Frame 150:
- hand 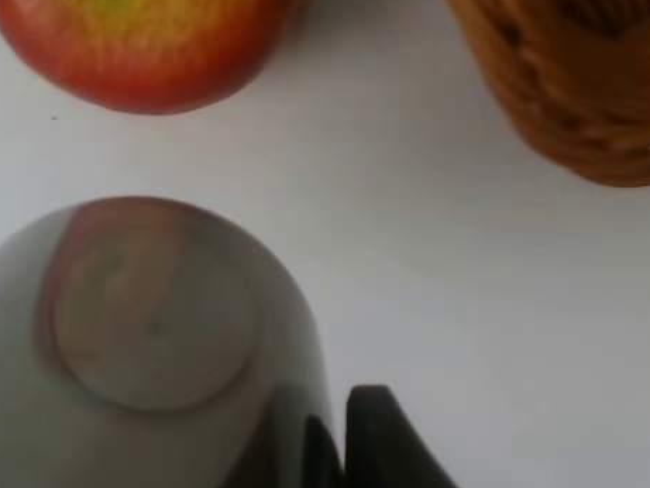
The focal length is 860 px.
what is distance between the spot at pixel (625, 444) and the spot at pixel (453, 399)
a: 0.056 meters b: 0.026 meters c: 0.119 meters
a
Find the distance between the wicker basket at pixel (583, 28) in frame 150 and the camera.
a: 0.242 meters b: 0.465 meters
a
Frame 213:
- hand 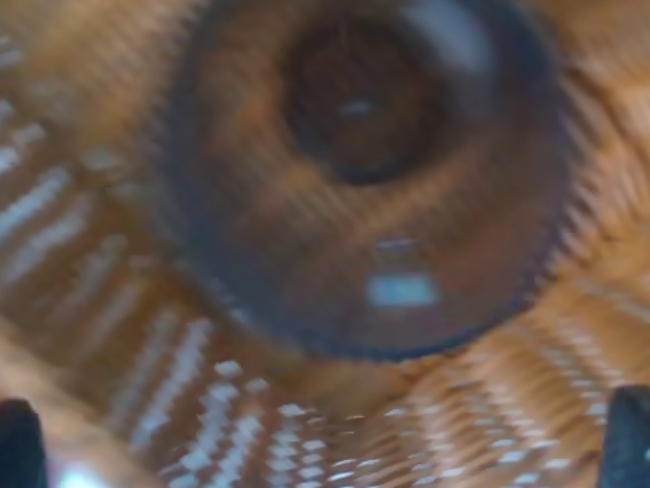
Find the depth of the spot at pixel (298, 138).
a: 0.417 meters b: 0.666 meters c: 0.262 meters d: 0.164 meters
c
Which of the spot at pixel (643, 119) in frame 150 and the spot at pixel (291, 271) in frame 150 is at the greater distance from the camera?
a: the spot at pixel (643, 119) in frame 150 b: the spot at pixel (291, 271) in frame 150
b
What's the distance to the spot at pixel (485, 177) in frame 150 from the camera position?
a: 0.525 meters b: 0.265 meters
b
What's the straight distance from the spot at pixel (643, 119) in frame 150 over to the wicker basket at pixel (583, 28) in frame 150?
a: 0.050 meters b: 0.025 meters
a
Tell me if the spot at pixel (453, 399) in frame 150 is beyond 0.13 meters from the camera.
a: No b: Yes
b
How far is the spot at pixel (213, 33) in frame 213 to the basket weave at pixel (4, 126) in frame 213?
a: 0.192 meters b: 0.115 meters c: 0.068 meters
c
